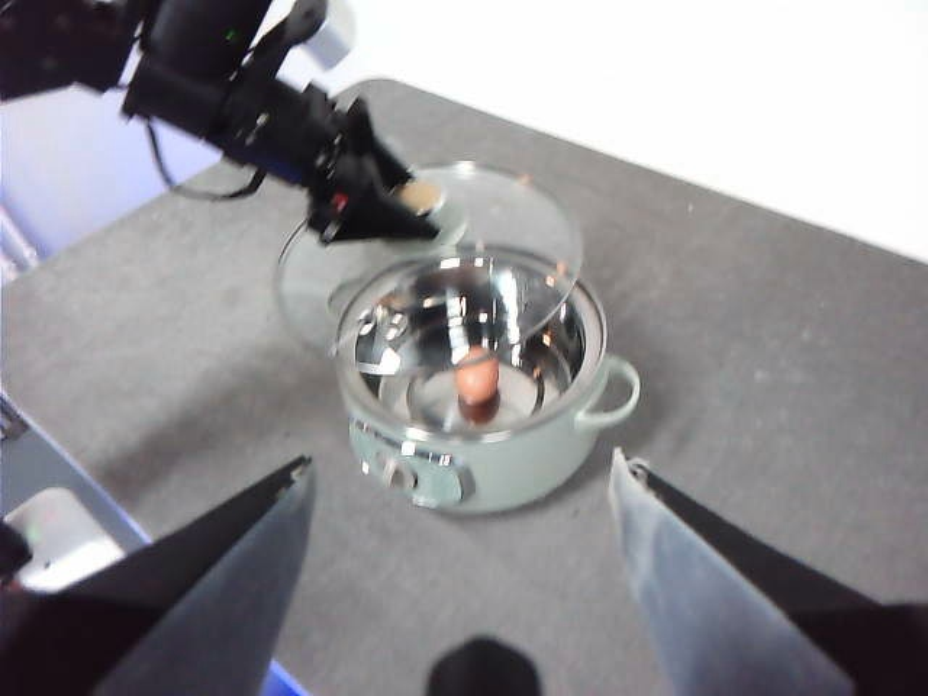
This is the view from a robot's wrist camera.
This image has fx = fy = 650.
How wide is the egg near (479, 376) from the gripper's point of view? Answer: 1.5 in.
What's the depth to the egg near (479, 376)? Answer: 22.9 in.
